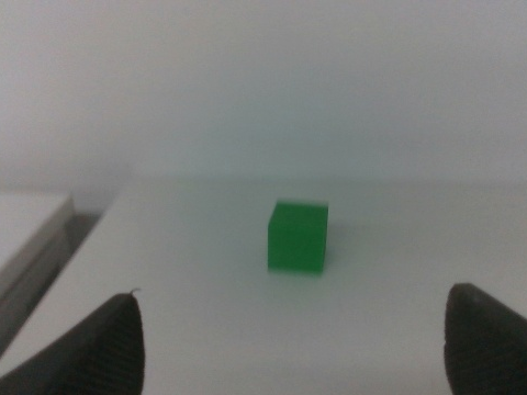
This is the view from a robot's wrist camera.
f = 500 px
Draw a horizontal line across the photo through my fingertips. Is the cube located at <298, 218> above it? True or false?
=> True.
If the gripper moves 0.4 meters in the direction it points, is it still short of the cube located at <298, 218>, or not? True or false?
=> False.
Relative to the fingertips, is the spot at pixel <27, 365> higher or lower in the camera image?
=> Lower.
